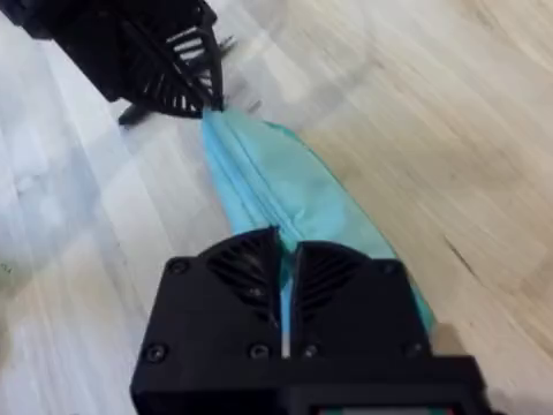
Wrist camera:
Depth of the point at (184, 213) from the viewer? No need to be exact. Don't use digits.
Thirty-eight centimetres

Is the point at (452, 208) less than 16 centimetres from the camera? Answer yes or no.
No

Which is closer to the camera if you compare the point at (39, 58) and the point at (23, 364)?
The point at (23, 364)

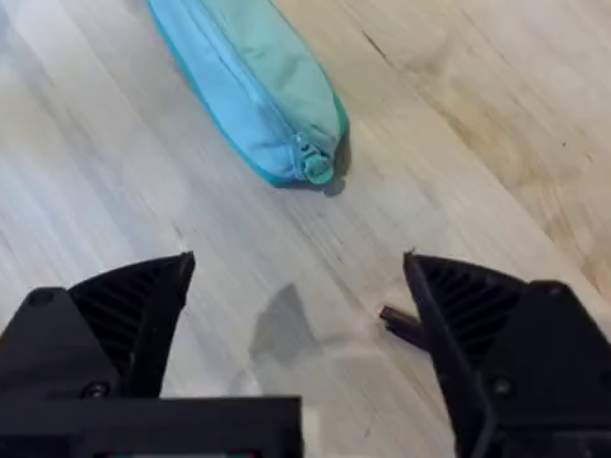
Depth of the point at (439, 164) from the viewer? No need to be exact. Don't use digits.
Thirty-four centimetres

Is the point at (511, 220) less than 20 centimetres from the camera? Answer yes or no.
No

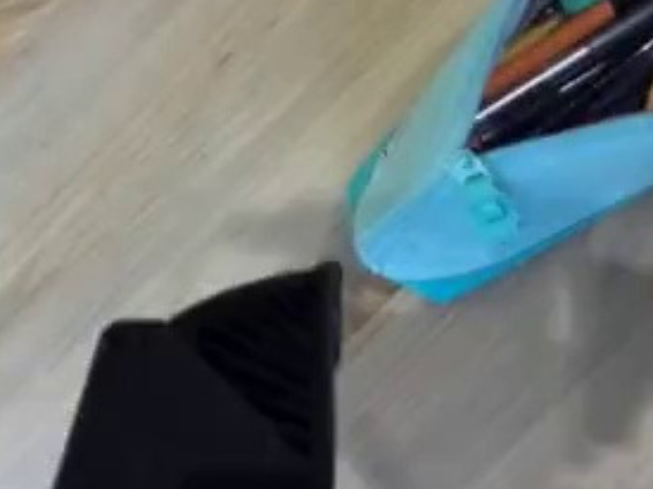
Depth of the point at (274, 207) from the viewer? No need to be exact. Don't use digits.
Forty-three centimetres

Is the point at (419, 167) less than 90 centimetres from the camera? Answer yes or no.
Yes

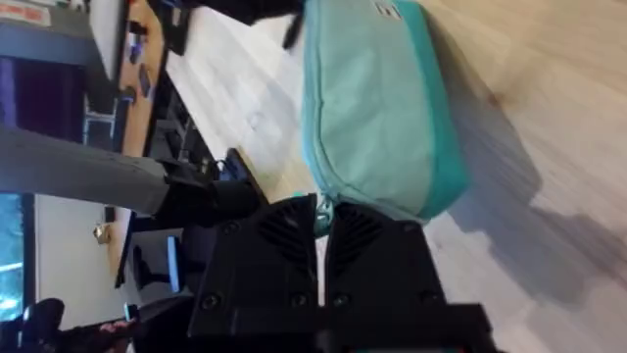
Depth of the point at (279, 95) from the viewer? No need to be exact. Don't use digits.
Fifty-two centimetres

Is the point at (409, 19) less than 60 centimetres from the camera? Answer yes or no.
Yes

